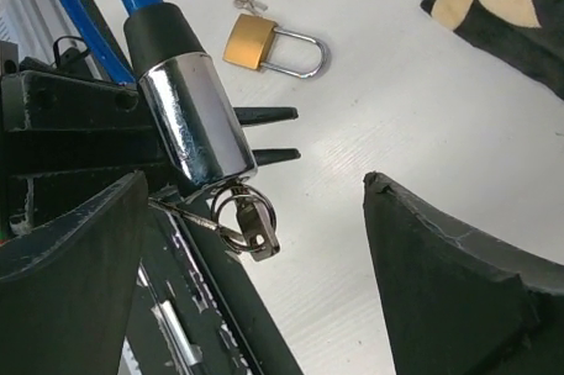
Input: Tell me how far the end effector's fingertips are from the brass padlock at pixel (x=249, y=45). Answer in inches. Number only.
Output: 15.2
